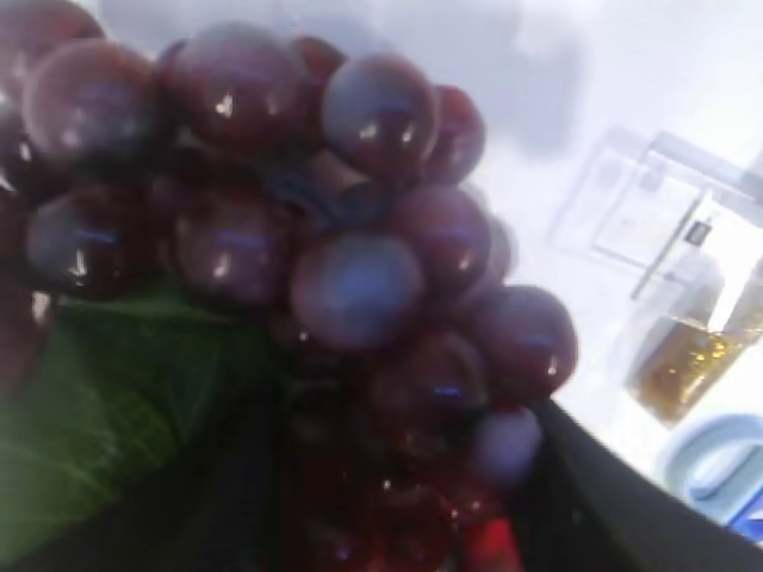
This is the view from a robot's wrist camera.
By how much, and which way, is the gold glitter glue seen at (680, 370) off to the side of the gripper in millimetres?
Right: 73 mm.
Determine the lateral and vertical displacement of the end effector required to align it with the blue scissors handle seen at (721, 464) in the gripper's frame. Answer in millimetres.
Right: 100 mm; down: 48 mm.
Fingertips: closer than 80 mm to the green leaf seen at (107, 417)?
Yes.
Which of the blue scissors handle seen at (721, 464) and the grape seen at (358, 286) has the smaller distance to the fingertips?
The grape.
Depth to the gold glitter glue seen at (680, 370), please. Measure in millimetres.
149 mm.
